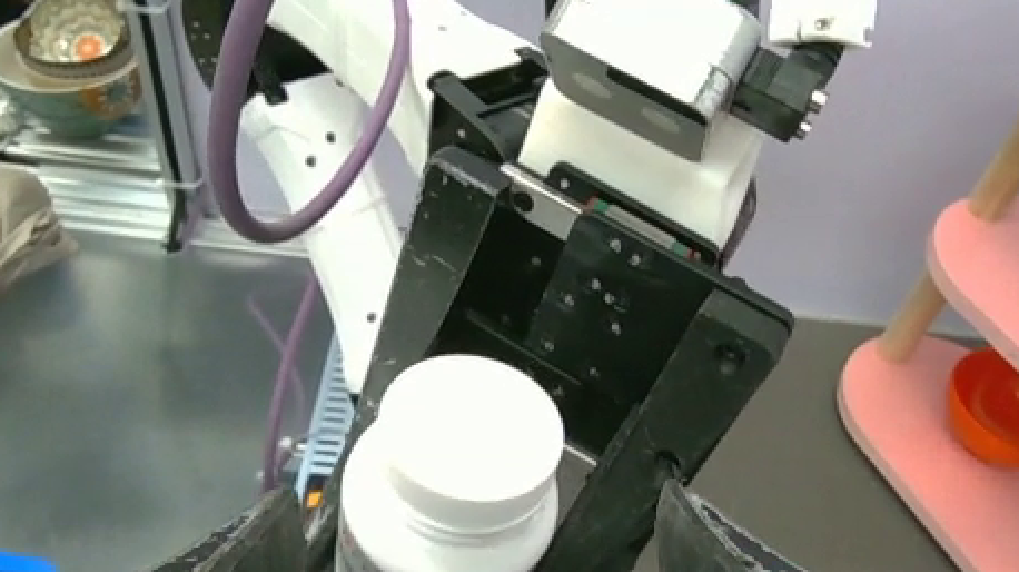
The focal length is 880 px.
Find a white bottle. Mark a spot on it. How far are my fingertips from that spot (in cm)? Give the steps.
Where the fingertips would meet: pixel (482, 508), depth ≈ 14.9 cm
White bottle: pixel (448, 481), depth ≈ 17.0 cm
Forward = object depth - fingertip depth = 17.0 - 14.9 = 2.1 cm
Right of the fingertips ≈ -0.7 cm
Down from the fingertips ≈ -0.2 cm
Straight-line distance = √(forward² + right² + down²) = √(2.1² + (-0.7)² + (-0.2)²) = 2.2 cm
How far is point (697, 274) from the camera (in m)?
0.21
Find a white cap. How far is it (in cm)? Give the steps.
Position in the image: (472, 432)
Edge pixels: (378, 413), (555, 472)
Size in pixels = √((555 - 378)² + (472 - 413)²) = 187 px
Physical size ≈ 3.8 cm
Distance = focal length × physical size / size in pixels = 880 × 3.8 / 187 = 17.9 cm
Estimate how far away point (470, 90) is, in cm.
35.5
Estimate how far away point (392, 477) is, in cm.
17.6
